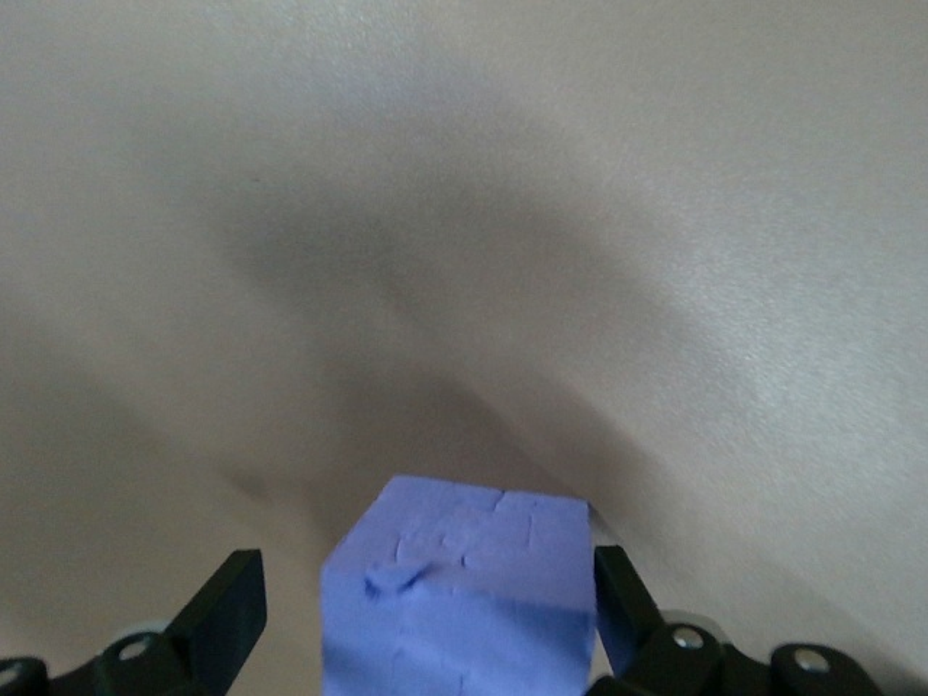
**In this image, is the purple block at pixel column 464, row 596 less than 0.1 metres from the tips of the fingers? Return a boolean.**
True

